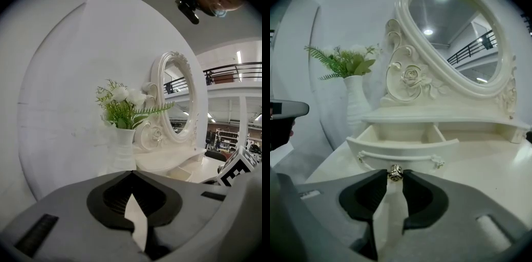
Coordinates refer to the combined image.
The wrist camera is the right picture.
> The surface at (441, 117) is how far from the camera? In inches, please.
Depth: 5.6 in.
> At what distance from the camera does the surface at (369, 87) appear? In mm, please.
Depth: 274 mm.
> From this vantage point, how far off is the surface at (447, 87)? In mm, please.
Estimated at 220 mm.
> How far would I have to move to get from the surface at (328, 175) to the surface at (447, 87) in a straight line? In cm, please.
About 43.4 cm.
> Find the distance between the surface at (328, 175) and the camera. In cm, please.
Somewhere near 13.1 cm.
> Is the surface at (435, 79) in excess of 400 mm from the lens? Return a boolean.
False
